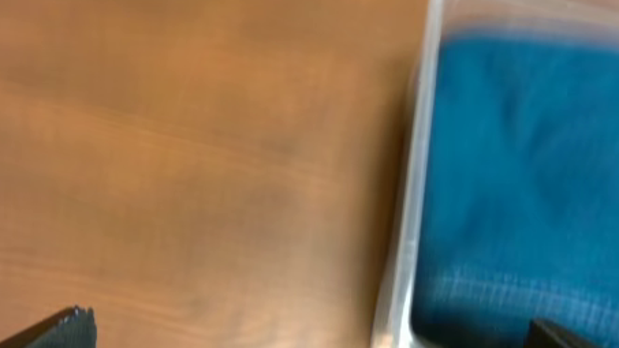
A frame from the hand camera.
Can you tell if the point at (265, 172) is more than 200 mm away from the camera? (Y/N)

Y

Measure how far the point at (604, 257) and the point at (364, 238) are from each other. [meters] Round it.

0.20 m

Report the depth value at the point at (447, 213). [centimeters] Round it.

34 cm

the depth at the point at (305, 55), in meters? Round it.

0.54 m

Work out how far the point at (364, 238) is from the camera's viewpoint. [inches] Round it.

17 in

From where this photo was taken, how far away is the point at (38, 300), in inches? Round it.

15 in

